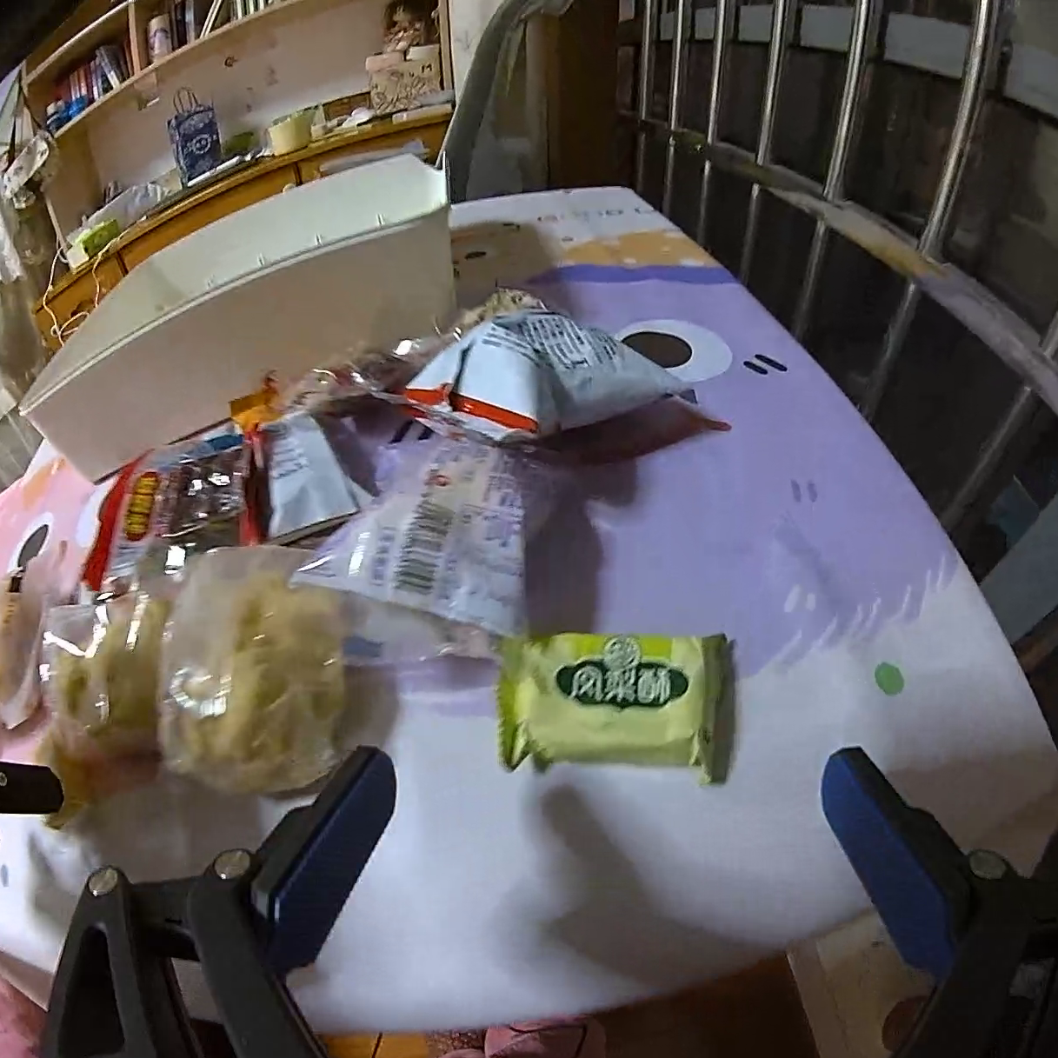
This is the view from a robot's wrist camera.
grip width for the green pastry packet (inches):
1.6
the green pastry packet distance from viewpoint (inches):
6.0
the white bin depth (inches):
7.9
